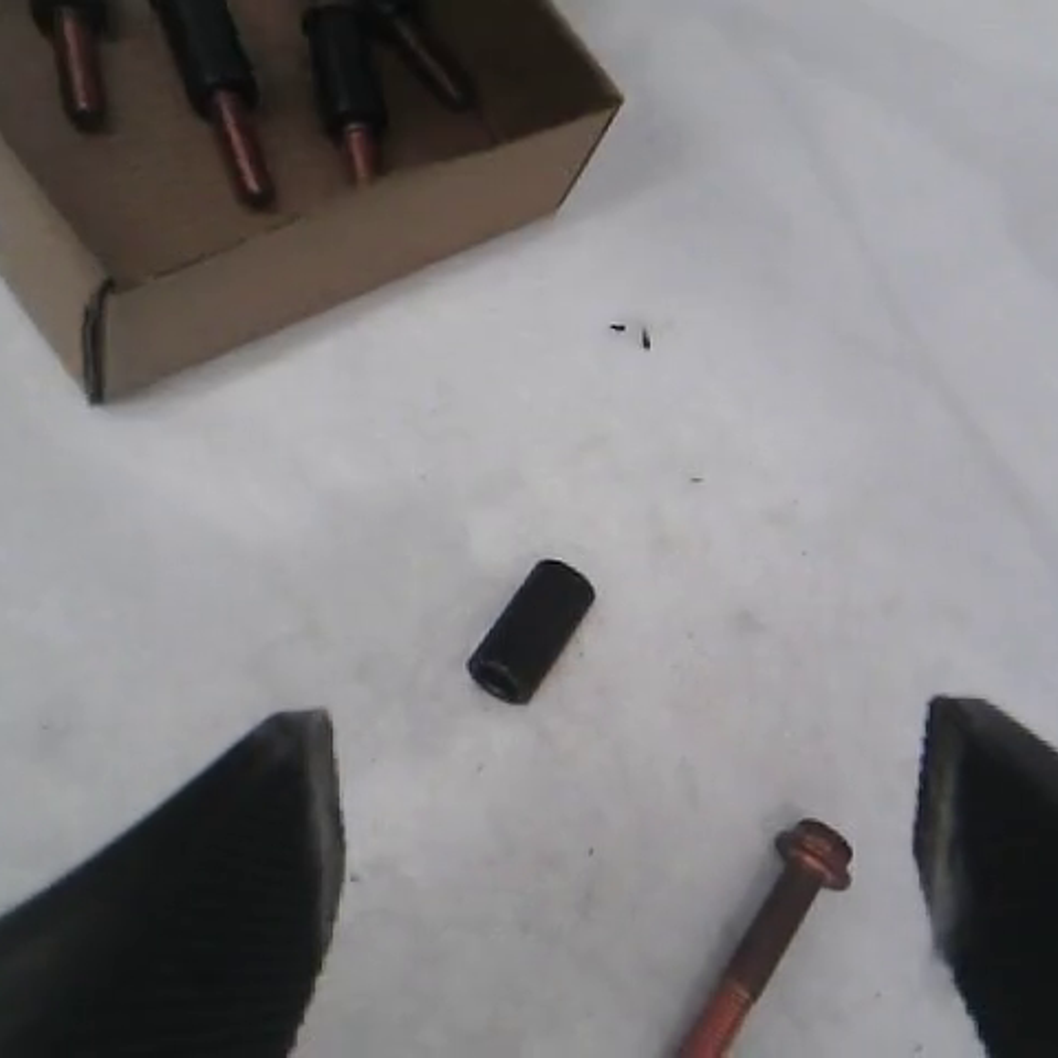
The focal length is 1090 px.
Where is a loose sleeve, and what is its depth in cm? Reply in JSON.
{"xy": [532, 631], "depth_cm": 25.6}
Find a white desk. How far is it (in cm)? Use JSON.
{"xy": [1015, 333], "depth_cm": 38.1}
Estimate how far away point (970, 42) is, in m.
0.435
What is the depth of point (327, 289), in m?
0.268
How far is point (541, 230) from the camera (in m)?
0.316
